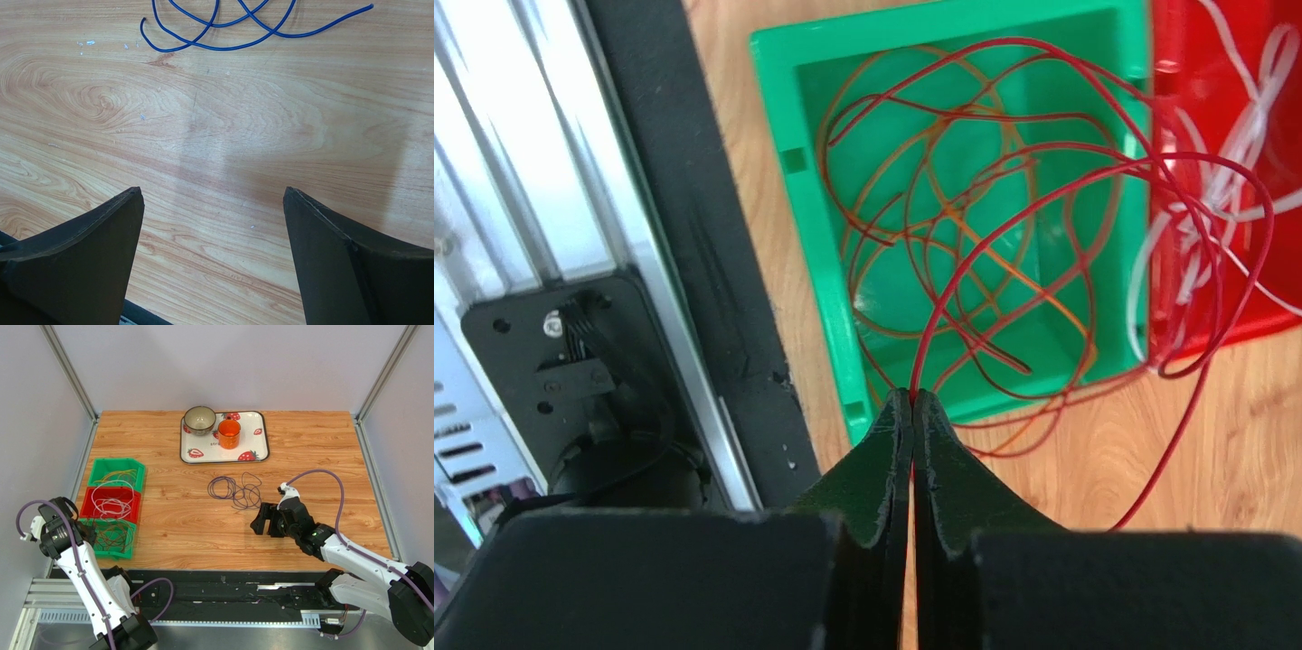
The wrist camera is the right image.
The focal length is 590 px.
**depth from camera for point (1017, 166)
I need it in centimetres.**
26.3

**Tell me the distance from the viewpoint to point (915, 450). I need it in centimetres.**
10.2

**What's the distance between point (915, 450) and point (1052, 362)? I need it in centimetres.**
18.6

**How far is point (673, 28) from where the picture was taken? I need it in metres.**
0.234

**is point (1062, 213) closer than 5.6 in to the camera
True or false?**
False

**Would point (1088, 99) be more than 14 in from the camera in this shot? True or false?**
False

